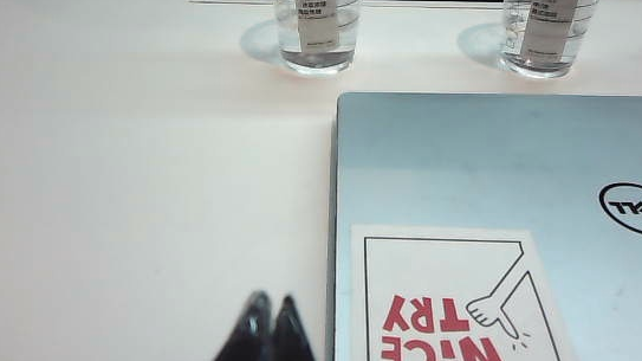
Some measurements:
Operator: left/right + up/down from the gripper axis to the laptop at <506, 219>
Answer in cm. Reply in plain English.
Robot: Aligning the claw with the laptop at <506, 219> in the gripper's own frame takes 10.2 centimetres right and 11.1 centimetres down.
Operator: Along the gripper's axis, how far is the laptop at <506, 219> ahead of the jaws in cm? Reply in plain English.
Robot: The fingertips would draw even with the laptop at <506, 219> after a forward move of 15.3 centimetres.
